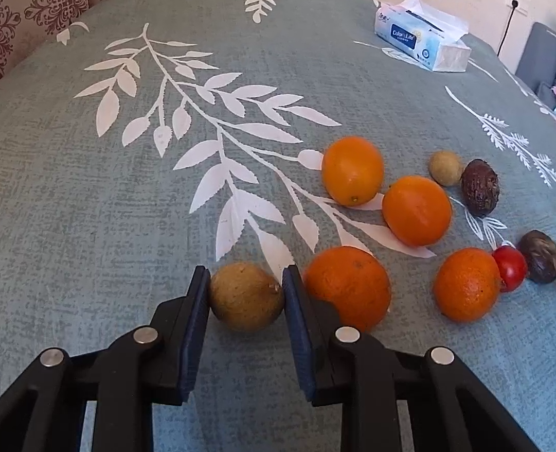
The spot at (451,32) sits 32.4 centimeters from the camera.
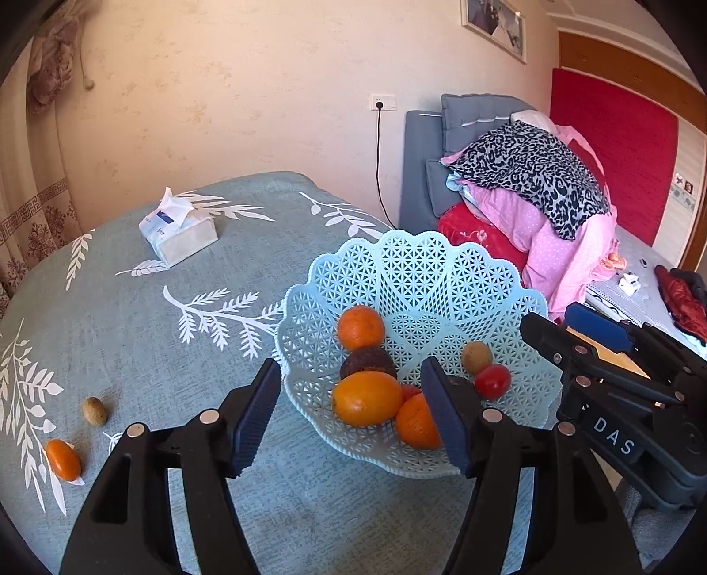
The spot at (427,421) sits 13.7 centimeters from the camera.
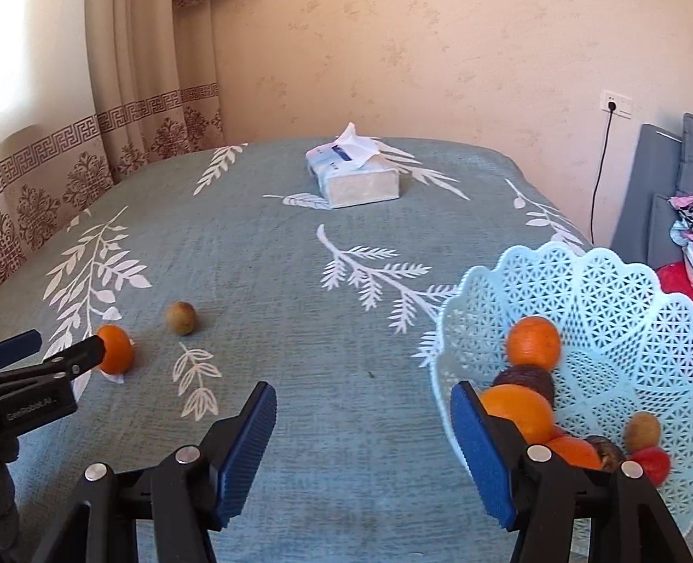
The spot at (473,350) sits 19.3 centimeters from the camera.
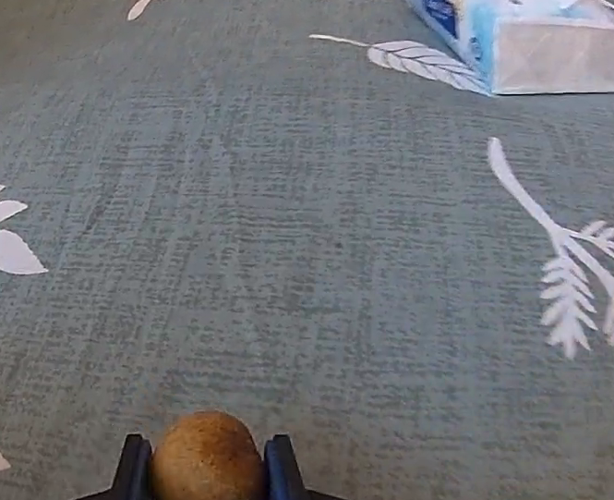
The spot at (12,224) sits 21.4 centimeters from the camera.
